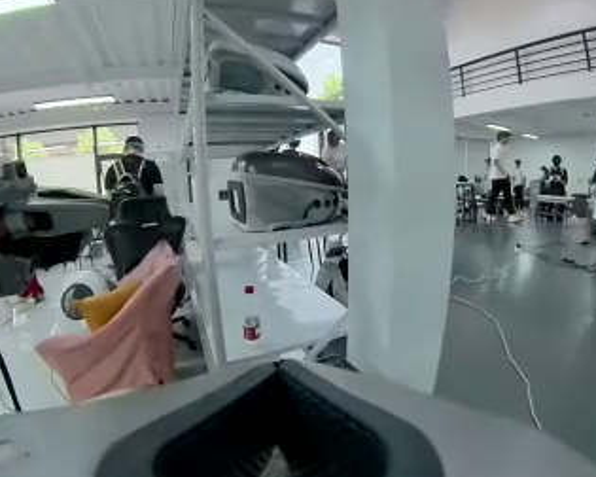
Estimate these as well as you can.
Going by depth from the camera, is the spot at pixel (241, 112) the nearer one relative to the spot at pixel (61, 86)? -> Yes
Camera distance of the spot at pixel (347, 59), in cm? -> 79.0
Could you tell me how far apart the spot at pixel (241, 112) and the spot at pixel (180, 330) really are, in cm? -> 200.6
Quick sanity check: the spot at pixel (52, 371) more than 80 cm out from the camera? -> Yes
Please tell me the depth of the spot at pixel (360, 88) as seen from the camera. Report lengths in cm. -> 76.1
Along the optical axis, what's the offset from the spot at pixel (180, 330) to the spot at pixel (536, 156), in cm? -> 232.3
